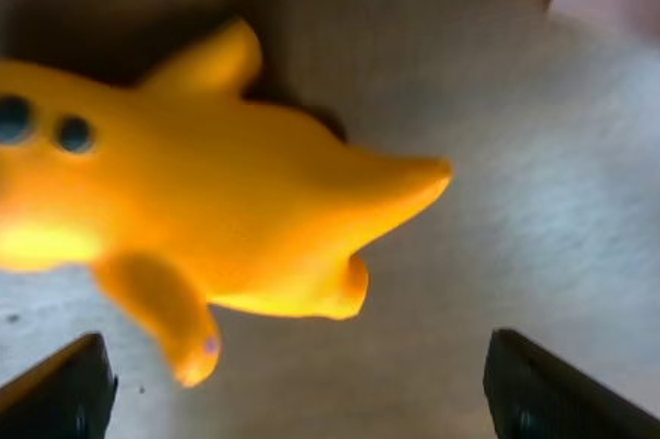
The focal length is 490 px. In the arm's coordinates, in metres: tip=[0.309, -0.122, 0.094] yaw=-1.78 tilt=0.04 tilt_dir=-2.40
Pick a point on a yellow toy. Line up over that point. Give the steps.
Yellow toy: at (163, 182)
Going straight down, the gripper lands at: (295, 232)
Offset right in the image ≈ -0.035 m
Offset up in the image ≈ 0.013 m
Image right, in the arm's axes = (cos(yaw), sin(yaw)) = (cos(-1.78), sin(-1.78)) = (-0.208, -0.978)
Image up, in the arm's axes = (-sin(yaw), cos(yaw)) = (0.978, -0.208)
Move = offset right × image right + offset up × image up = -0.035 × (-0.208, -0.978) + 0.013 × (0.978, -0.208) = (0.020, 0.032) m
New position = tip + move = (0.309, -0.122) + (0.020, 0.032) = (0.329, -0.090) m
Distance to move = √(0.020² + 0.032²) = 0.038 m
Lined up before the move (within 0.02 m)? 0.038 ≥ 0.02, so no
